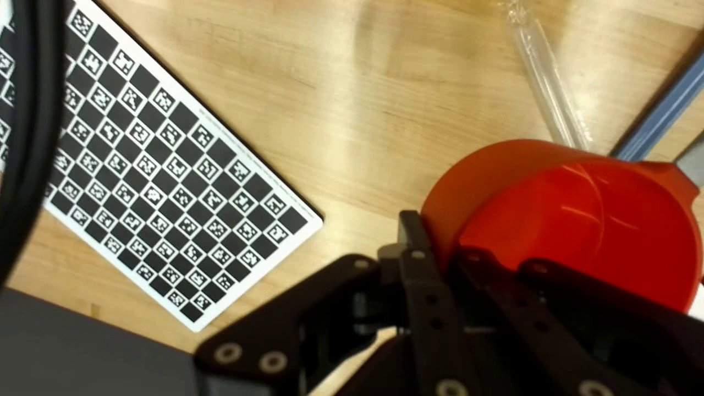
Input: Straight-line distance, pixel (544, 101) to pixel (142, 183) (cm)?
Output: Approximately 32.4 cm
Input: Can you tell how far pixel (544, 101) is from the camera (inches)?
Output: Approximately 10.7 in
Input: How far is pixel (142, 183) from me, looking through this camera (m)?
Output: Approximately 0.348 m
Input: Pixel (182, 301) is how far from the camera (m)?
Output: Approximately 0.397 m
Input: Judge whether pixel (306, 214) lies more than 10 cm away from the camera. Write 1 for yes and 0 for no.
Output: 1
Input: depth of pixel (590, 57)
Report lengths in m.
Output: Approximately 0.257 m
